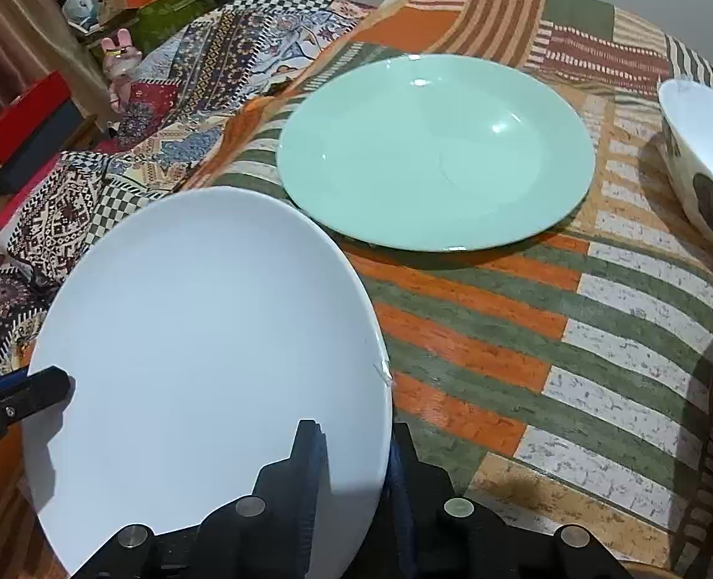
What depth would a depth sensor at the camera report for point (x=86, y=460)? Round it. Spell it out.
fourteen centimetres

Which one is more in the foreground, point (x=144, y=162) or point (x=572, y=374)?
point (x=572, y=374)

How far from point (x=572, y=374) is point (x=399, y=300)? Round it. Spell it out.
eight centimetres

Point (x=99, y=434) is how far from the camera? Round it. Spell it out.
fifteen centimetres

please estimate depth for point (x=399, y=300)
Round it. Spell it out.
sixteen centimetres

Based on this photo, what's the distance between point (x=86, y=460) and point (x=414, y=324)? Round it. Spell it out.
seventeen centimetres

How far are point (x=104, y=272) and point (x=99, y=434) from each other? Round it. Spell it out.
eight centimetres

